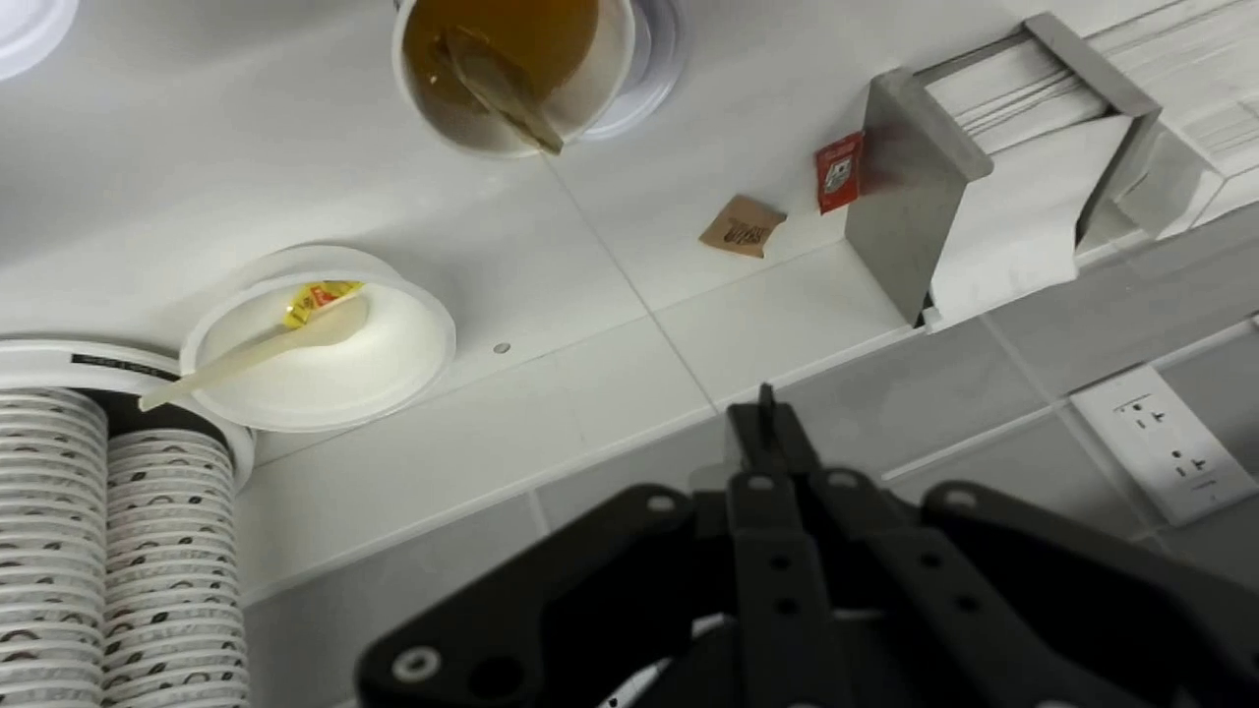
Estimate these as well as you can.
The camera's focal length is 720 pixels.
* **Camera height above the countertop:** 0.351 metres
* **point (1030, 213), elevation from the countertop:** 0.096 metres
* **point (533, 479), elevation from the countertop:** 0.098 metres
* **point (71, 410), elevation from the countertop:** 0.039 metres
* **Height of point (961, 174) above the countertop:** 0.100 metres
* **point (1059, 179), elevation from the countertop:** 0.094 metres
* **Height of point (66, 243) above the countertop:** 0.000 metres
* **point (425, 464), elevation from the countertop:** 0.052 metres
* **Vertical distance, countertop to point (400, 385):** 0.045 metres
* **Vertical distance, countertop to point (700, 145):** 0.000 metres
